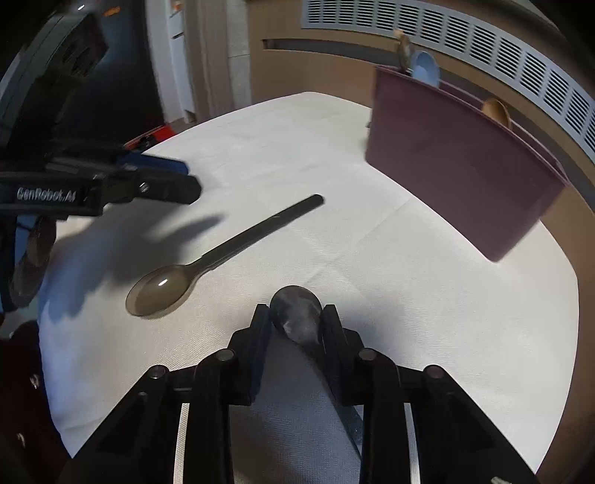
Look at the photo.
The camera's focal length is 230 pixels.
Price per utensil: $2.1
**Tell me: the spot at pixel [462, 313] or the spot at pixel [413, 218], which is nearer the camera? Use a full sentence.**
In the depth comparison of the spot at pixel [462, 313] and the spot at pixel [413, 218], the closer one is the spot at pixel [462, 313].

**depth check: the small metal spoon @ [297, 317] beyond the long dark spoon @ [230, 249]?**
nope

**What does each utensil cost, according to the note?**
Each utensil costs $2.1.

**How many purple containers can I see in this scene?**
There is one purple container.

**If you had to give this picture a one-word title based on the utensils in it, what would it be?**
Spoons

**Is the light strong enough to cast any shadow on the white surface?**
Yes, a soft dark shadow falls on the left side of the white surface.

